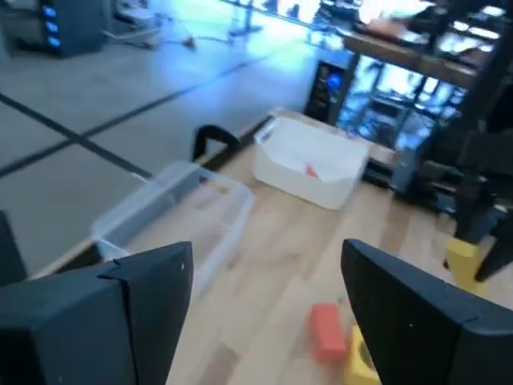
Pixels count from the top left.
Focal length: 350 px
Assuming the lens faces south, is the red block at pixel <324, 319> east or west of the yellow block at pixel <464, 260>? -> east
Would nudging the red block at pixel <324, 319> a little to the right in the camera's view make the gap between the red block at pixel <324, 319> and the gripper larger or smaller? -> larger
